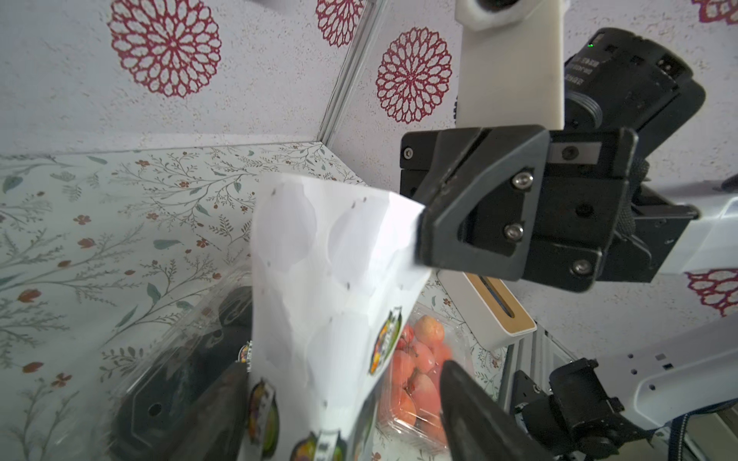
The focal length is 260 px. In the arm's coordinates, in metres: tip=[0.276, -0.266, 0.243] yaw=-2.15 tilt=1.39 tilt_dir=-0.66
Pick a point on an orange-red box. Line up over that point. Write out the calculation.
Orange-red box: pixel (419, 371)
Where the gripper would land: (351, 373)
Offset right in the picture ~ 0.189 m
Offset up in the picture ~ 0.114 m
Picture right, in the arm's axes = (cos(yaw), sin(yaw)) = (cos(-2.15), sin(-2.15)) = (-0.547, -0.837)
Picture up, in the arm's axes = (-sin(yaw), cos(yaw)) = (0.837, -0.547)
Move = offset right * picture right + offset up * picture up = 0.189 * (-0.547, -0.837) + 0.114 * (0.837, -0.547) = (-0.008, -0.221) m
New position = tip + move = (0.276, -0.266) + (-0.008, -0.221) = (0.268, -0.487) m
Distance to move = sqrt((-0.008)**2 + (-0.221)**2) = 0.221 m
Lined up already (within 0.02 m)? 0.221 >= 0.02, so no
